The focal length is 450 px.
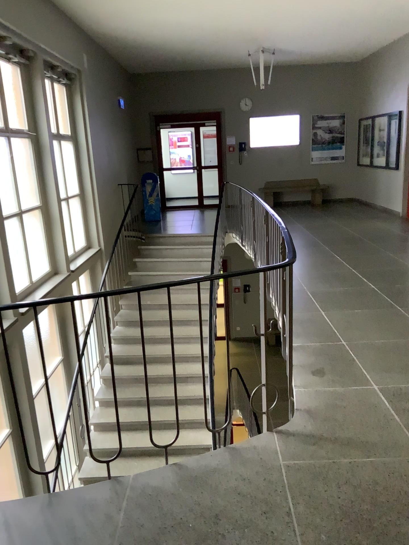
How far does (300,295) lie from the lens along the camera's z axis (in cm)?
456

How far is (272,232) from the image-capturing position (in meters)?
4.01

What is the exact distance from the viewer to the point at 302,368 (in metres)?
3.10

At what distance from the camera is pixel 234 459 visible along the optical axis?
87.1 inches

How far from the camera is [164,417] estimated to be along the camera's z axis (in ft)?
7.20

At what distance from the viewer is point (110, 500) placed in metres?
1.98

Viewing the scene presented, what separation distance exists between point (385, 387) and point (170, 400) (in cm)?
143

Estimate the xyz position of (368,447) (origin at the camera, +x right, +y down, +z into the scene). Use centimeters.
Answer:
(82, 90, 225)

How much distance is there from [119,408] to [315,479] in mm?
953

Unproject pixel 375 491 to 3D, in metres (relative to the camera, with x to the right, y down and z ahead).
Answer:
(0.75, 0.98, 1.97)

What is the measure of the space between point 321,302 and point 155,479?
273cm

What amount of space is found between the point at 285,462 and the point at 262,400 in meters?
0.36

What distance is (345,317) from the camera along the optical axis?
399 centimetres

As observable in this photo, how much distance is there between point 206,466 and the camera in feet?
7.15

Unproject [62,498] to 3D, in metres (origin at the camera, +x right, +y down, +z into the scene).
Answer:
(-0.63, 1.03, 2.01)

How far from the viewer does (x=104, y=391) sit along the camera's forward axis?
208cm
